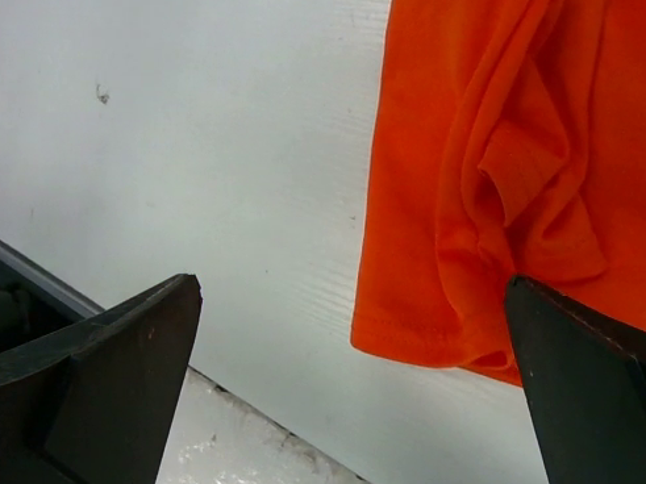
- Which is closer to where the photo was taken from, the surface at (x=424, y=196) or the orange t-shirt seen at (x=551, y=138)?
= orange t-shirt seen at (x=551, y=138)
- Which is closer to where the photo was taken from, the surface at (x=266, y=13) or the surface at (x=359, y=271)?
= surface at (x=359, y=271)
- Which is closer to where the photo was taken from, the surface at (x=408, y=439) or the surface at (x=569, y=224)?
= surface at (x=569, y=224)
- Which is closer to where the photo was taken from, the surface at (x=445, y=242) or the surface at (x=207, y=474)?
= surface at (x=445, y=242)
- I'm wondering how far the surface at (x=207, y=474) is from the surface at (x=445, y=242). [cm] Digits only.
= 20.6
- Checking: how far is the orange t-shirt seen at (x=551, y=138) from the surface at (x=569, y=224), in cm? Digits only.
= 3.3
